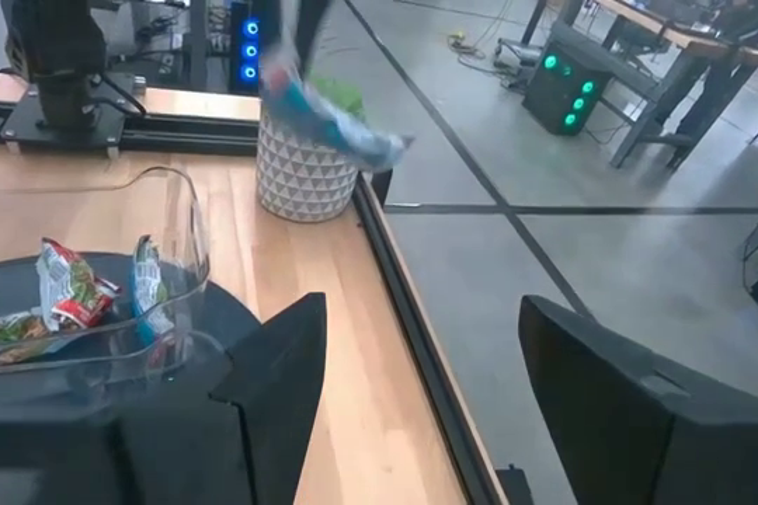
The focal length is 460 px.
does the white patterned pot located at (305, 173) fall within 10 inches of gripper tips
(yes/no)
No.

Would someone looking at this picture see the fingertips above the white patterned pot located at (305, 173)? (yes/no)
No.

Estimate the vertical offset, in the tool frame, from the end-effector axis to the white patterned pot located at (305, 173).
1.8 inches down.

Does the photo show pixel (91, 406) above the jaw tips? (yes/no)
No.

